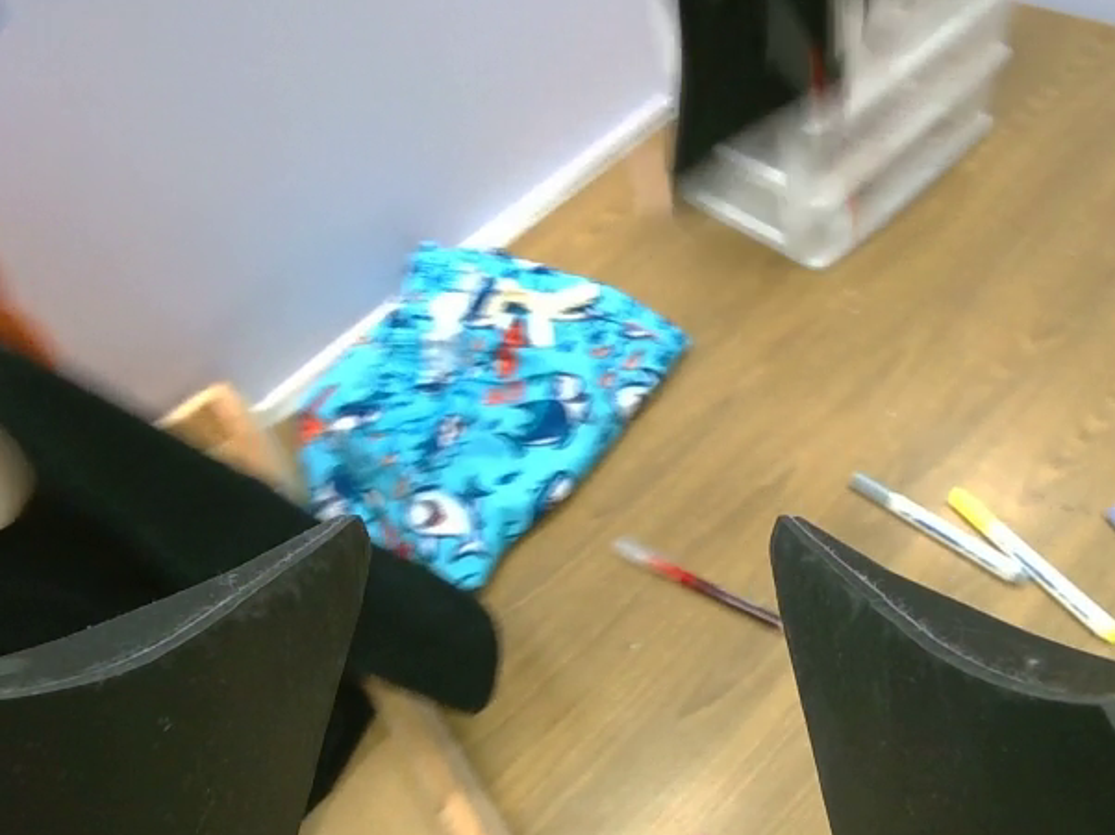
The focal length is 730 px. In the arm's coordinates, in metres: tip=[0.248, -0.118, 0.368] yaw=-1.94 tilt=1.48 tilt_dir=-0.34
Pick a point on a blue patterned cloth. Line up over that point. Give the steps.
Blue patterned cloth: pixel (463, 419)
Going straight down, the gripper lands at: (734, 798)
Error right in the picture ≈ -0.183 m
Error up in the picture ≈ 0.279 m
Picture right, in the arm's axes = (cos(yaw), sin(yaw)) = (cos(-1.94), sin(-1.94)) = (-0.361, -0.933)
Picture up, in the arm's axes = (-sin(yaw), cos(yaw)) = (0.933, -0.361)
Move = error right × picture right + error up × picture up = -0.183 × (-0.361, -0.933) + 0.279 × (0.933, -0.361) = (0.326, 0.070) m
Target = tip + move = (0.248, -0.118) + (0.326, 0.070) = (0.574, -0.048) m
Length of the move = √(0.326² + 0.070²) = 0.333 m
Lined up to begin with (within 0.02 m)? 0.333 ≥ 0.02, so no
